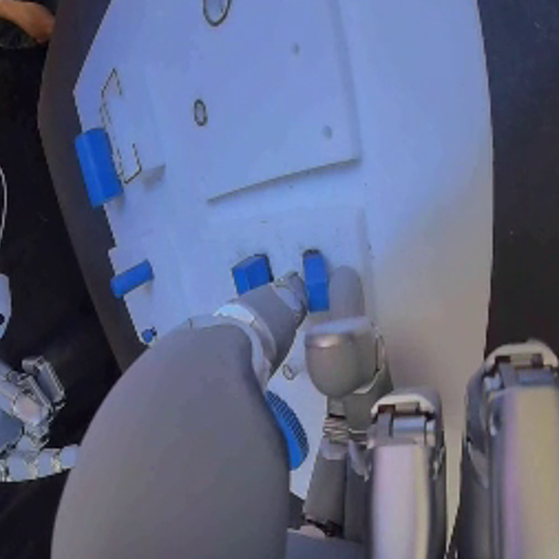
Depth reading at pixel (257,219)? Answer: ~7.2 inches
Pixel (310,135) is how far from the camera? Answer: ~5.4 inches
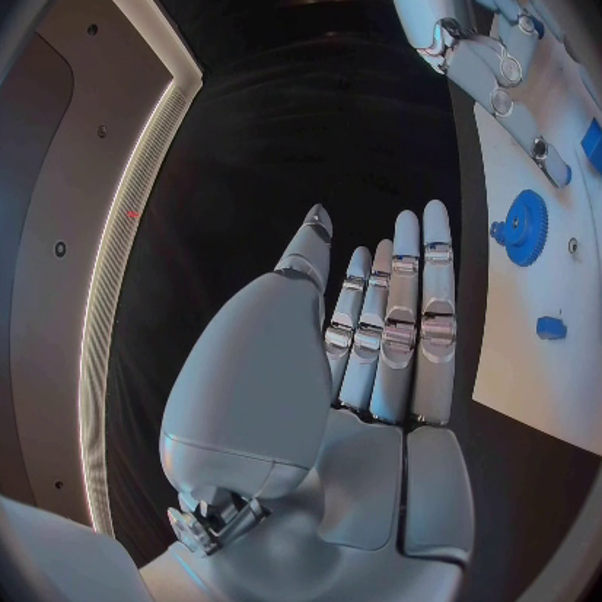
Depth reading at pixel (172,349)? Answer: ~29.5 inches
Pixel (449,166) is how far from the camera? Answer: ~19.5 inches
